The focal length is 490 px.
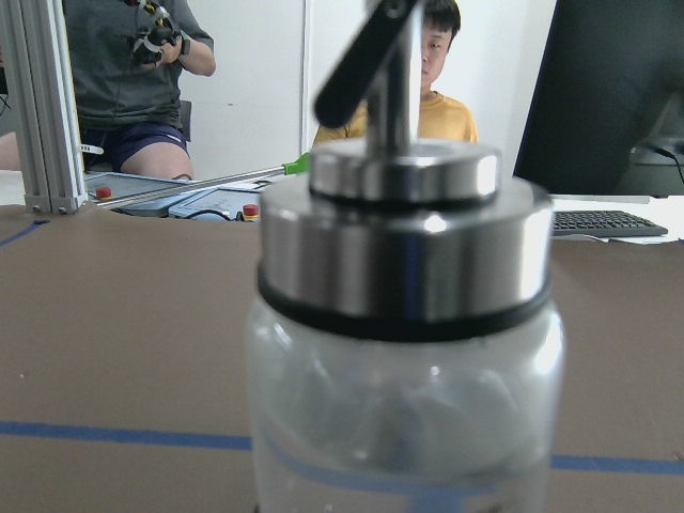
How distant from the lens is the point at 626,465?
266 millimetres

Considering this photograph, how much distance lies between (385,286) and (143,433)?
15.6 cm

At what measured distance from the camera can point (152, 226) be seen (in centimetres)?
61.3

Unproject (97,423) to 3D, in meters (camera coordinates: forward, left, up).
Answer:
(0.277, 0.138, -0.095)

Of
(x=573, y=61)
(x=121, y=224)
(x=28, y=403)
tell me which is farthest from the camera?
(x=573, y=61)

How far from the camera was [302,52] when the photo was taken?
2352mm

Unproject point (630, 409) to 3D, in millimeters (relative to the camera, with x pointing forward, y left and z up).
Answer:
(313, -182, -98)

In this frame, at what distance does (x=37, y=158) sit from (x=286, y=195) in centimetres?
41.7

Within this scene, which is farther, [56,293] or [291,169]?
[291,169]

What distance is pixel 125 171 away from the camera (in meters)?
1.496

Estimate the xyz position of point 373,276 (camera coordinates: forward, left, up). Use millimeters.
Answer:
(280, -17, -12)

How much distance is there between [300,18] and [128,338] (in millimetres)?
2263

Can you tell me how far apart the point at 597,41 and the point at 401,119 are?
496 mm

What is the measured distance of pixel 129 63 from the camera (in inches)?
59.67

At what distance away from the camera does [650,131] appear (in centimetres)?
72.5

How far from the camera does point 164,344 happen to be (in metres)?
0.358

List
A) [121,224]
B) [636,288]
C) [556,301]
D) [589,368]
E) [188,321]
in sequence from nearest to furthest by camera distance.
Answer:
[589,368] → [188,321] → [556,301] → [636,288] → [121,224]

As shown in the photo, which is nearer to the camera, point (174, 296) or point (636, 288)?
point (174, 296)

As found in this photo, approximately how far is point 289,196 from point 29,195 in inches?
17.42

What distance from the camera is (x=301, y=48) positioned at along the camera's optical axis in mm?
2347

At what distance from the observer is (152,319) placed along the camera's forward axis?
0.392 m

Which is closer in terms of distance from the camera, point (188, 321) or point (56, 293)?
point (188, 321)

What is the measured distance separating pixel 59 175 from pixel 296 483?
523mm
